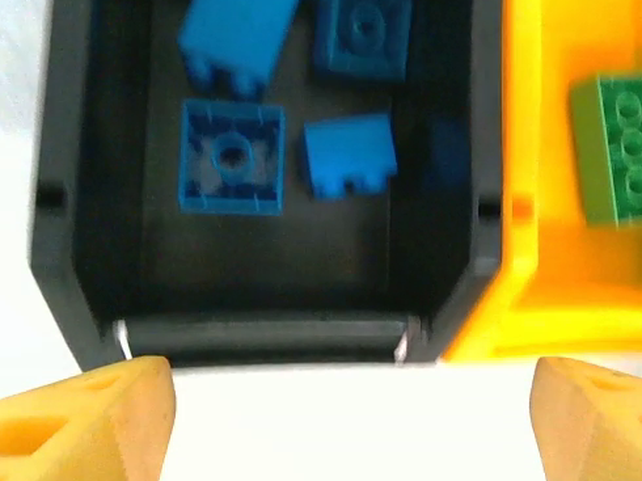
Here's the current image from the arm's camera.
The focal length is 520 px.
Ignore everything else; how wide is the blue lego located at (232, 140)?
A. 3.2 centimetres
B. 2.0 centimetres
A
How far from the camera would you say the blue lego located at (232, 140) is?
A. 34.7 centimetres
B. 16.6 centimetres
B
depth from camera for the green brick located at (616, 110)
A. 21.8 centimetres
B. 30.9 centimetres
A
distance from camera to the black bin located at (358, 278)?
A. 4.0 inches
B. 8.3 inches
B
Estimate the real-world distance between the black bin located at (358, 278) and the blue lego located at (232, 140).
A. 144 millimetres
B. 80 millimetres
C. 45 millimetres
B
